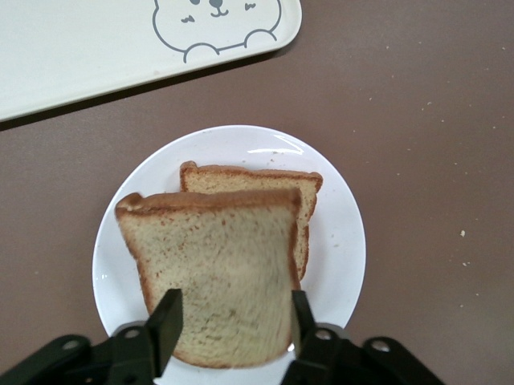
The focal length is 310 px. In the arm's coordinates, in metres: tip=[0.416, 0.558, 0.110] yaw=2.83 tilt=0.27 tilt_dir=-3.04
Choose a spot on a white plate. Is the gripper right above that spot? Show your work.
White plate: pixel (334, 276)
Where the gripper would land: (225, 282)
Gap right in the picture ~ 0.108 m
Gap up in the picture ~ -0.020 m
Picture right, in the arm's axes = (cos(yaw), sin(yaw)) = (cos(2.83), sin(2.83)) = (-0.952, 0.307)
Picture up, in the arm's axes = (-sin(yaw), cos(yaw)) = (-0.307, -0.952)
Move = gap right * picture right + gap up * picture up = 0.108 * (-0.952, 0.307) + (-0.020) * (-0.307, -0.952) = (-0.097, 0.052) m
New position = tip + move = (0.416, 0.558) + (-0.097, 0.052) = (0.319, 0.610) m
Length of the move = sqrt((-0.097)**2 + 0.052**2) = 0.110 m
Lined up (within 0.02 m)? 0.110 >= 0.02, so no
